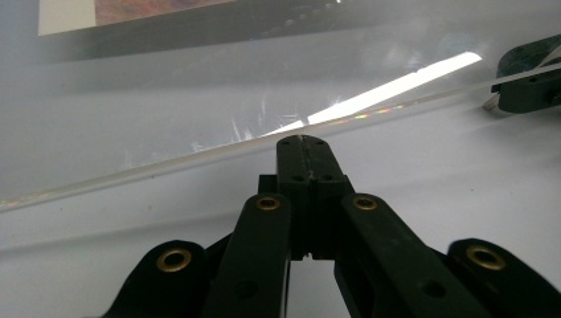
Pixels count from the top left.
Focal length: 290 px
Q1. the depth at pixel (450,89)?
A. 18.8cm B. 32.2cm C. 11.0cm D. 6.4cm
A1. A

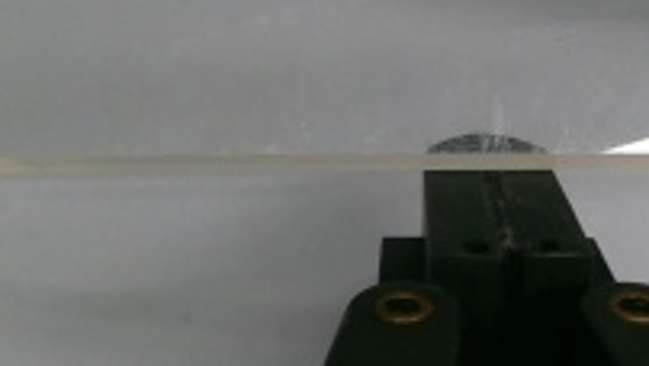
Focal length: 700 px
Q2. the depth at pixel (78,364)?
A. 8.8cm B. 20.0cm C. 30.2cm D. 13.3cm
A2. D

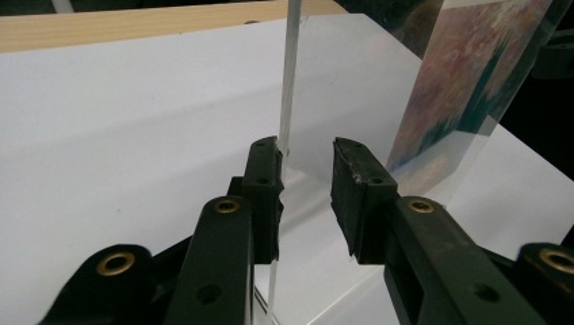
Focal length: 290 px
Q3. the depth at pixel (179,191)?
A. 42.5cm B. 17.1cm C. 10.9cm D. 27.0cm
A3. D

